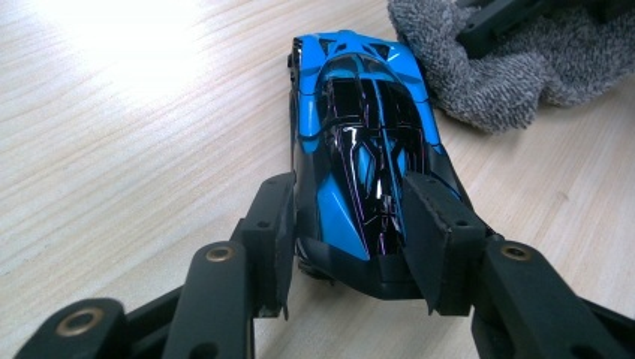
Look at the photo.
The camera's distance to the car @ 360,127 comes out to 10.9 cm.
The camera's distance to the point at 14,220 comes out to 12.4 cm.
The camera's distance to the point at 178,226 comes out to 13.1 cm.
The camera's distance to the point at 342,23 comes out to 21.9 cm.
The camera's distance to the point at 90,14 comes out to 19.2 cm.
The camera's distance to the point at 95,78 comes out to 16.6 cm.
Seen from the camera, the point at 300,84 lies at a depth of 13.5 cm.
